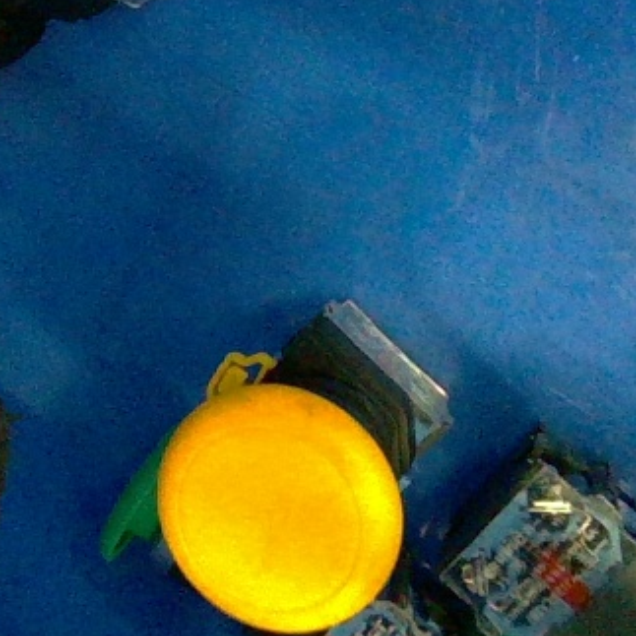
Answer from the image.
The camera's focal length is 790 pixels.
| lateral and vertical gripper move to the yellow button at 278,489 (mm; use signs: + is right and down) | -6, 12 |
